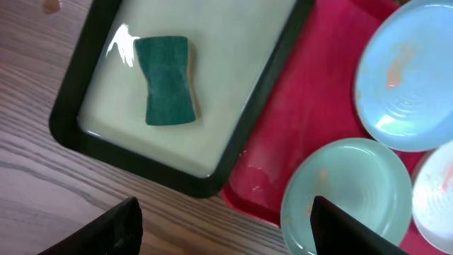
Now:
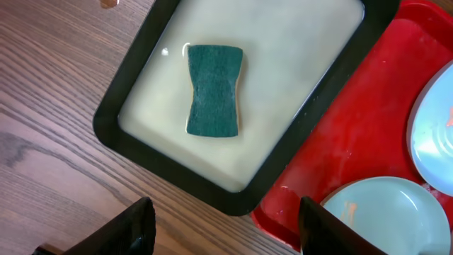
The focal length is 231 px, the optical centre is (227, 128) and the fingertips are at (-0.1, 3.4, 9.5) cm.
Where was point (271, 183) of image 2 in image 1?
[234, 161]
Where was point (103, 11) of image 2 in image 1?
[47, 17]
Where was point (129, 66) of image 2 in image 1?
[79, 67]
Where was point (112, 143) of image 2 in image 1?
[74, 145]
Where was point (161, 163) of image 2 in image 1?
[126, 159]
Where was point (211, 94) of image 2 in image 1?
[164, 84]
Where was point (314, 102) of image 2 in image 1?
[264, 79]
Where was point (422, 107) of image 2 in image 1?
[362, 72]
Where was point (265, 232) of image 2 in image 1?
[239, 212]
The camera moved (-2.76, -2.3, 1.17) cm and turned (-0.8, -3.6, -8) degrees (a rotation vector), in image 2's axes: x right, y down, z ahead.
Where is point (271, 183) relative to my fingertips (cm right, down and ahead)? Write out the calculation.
In image 1: (234, 161)
Lens distortion: small
Without the rotation = (234, 161) rotated by (0.8, 3.6, 8) degrees = (244, 159)
Shift in x = 244 - 271 = -27 px
Pixels from centre = 244 - 227 = 17 px
Depth = (focal length × move right - pixels from centre × move ahead) / shift = (231 × (-2.76) - 17 × 1.17) / (-27) = (-637.56 - 19.89) / (-27) = -657.45 / (-27) = 24.4 cm
Right of the camera = (x - centre x) × depth / focal length = (271 - 227) × 24.4 / 231 = 4.6 cm
Down from the camera = (y - centre y) × depth / focal length = (183 - 128) × 24.4 / 231 = 5.8 cm
Offset = (right, down, depth) - fingertips = (4.6, 5.8, 24.4) - (-0.1, 3.4, 9.5) = (4.7, 2.4, 14.9) cm
Between the fingers? no
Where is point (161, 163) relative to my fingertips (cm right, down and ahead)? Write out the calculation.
In image 1: (126, 159)
Lens distortion: small
Without the rotation = (126, 159) rotated by (0.8, 3.6, 8) degrees = (140, 142)
Shift in x = 140 - 161 = -21 px
Pixels from centre = 140 - 227 = -87 px
Depth = (focal length × move right - pixels from centre × move ahead) / shift = (231 × (-2.76) - (-87) × 1.17) / (-21) = (-637.56 - (-101.79)) / (-21) = -535.77 / (-21) = 25.5 cm
Right of the camera = (x - centre x) × depth / focal length = (161 - 227) × 25.5 / 231 = -7.3 cm
Down from the camera = (y - centre y) × depth / focal length = (163 - 128) × 25.5 / 231 = 3.9 cm
Offset = (right, down, depth) - fingertips = (-7.3, 3.9, 25.5) - (-0.1, 3.4, 9.5) = (-7.2, 0.5, 16.0) cm
Between the fingers? no
